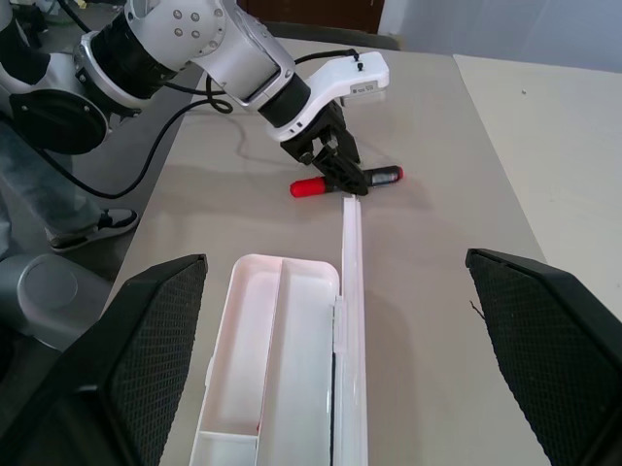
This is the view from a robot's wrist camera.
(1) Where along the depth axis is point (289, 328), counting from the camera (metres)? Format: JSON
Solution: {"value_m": 0.289}
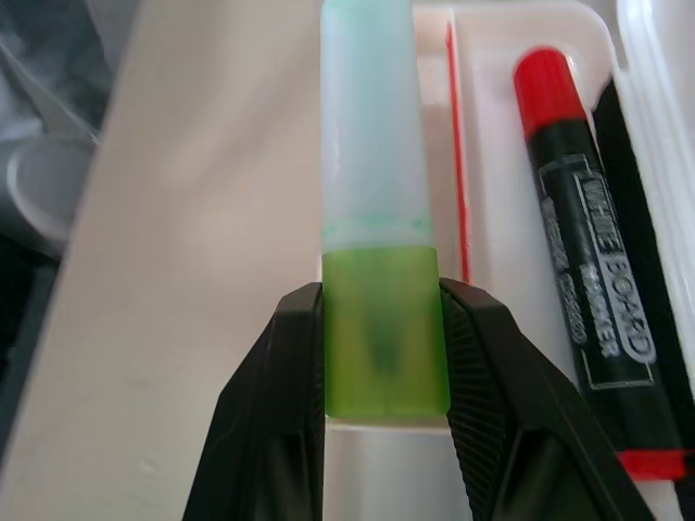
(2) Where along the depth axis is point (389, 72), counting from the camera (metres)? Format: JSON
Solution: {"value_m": 0.104}
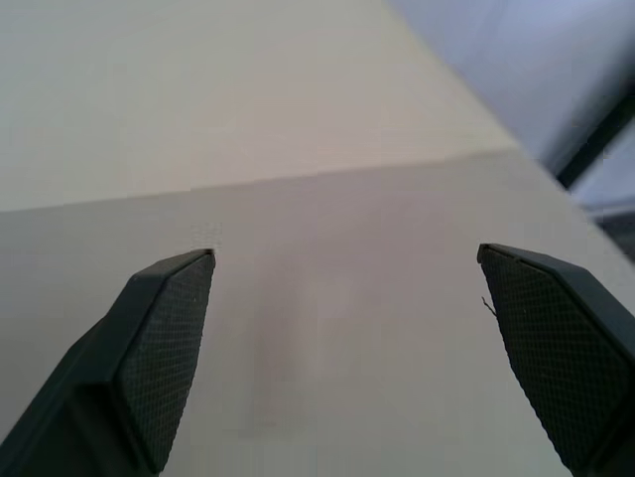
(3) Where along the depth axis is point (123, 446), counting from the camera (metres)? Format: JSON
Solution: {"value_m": 0.063}
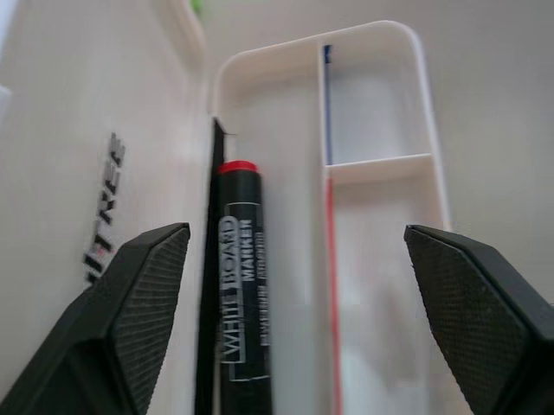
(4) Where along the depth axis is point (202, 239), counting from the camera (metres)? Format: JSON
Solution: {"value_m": 0.138}
